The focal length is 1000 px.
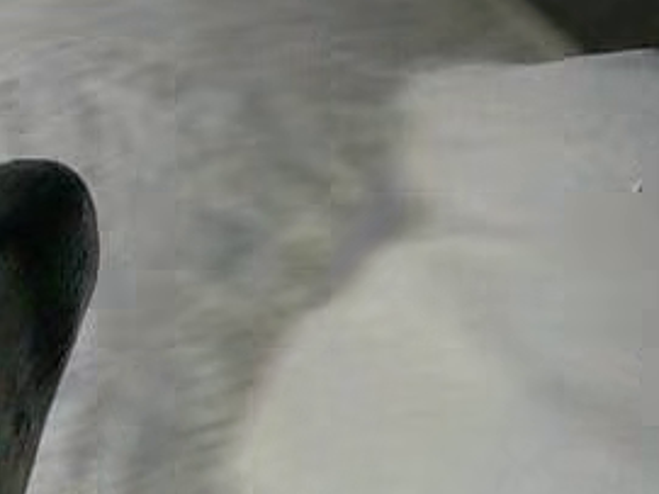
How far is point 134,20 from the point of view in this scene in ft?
3.112

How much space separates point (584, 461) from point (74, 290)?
26.8 cm

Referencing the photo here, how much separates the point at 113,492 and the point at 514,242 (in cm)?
23.6

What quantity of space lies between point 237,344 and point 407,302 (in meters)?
0.201

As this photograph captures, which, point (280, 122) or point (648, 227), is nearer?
point (648, 227)

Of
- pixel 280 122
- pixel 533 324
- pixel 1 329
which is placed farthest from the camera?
pixel 280 122

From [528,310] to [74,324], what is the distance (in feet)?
1.018

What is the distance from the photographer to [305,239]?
0.682 meters

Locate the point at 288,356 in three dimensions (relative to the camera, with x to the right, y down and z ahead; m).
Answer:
(-0.018, 0.046, 0.429)

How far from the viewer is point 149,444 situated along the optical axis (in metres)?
0.531

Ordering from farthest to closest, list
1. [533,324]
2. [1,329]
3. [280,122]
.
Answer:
[280,122] > [533,324] > [1,329]

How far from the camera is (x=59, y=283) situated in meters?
0.096

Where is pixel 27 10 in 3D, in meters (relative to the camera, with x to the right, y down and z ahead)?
(-0.298, -0.233, 0.957)

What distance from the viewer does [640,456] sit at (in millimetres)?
336

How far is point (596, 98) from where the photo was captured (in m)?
0.542

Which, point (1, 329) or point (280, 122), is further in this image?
point (280, 122)

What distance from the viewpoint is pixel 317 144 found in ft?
2.571

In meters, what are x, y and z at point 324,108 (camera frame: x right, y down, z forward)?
(-0.005, -0.117, 0.830)

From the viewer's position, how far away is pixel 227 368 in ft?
1.899

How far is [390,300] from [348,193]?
0.314 metres

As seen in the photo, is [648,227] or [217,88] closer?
[648,227]

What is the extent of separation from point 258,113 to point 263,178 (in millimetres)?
98

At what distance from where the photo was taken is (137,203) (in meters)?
0.706
